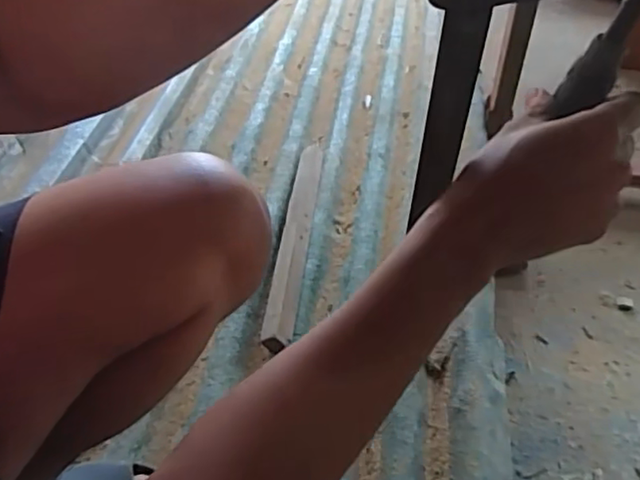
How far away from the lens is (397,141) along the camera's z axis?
3.905 ft

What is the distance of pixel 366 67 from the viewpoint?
4.501 ft

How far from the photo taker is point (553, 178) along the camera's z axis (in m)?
0.35

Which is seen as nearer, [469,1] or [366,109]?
[469,1]

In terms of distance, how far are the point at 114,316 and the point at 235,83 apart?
0.94 meters

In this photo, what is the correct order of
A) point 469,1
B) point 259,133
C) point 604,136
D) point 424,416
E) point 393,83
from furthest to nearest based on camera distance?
point 393,83, point 259,133, point 424,416, point 604,136, point 469,1

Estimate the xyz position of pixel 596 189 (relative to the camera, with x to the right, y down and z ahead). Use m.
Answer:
(0.162, -0.030, 0.344)

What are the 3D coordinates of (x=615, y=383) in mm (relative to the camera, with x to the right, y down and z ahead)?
(515, 250, 1021)

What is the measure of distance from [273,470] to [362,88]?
3.584 feet

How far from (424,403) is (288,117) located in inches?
27.19

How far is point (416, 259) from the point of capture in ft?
1.16

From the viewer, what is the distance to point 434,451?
74.3 cm

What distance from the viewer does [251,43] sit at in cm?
137.9

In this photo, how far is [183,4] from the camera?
29.6cm

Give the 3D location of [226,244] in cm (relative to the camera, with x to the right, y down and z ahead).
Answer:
(-7.2, 0.3, 46.1)

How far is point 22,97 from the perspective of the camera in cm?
34.0

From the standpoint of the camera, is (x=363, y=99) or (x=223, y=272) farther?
(x=363, y=99)

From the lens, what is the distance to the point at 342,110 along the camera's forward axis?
1259 millimetres

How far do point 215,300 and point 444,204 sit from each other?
207mm

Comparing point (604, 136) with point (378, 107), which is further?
point (378, 107)

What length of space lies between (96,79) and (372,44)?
3.907 feet

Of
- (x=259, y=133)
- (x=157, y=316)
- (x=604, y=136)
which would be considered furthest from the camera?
(x=259, y=133)

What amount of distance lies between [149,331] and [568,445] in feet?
2.50
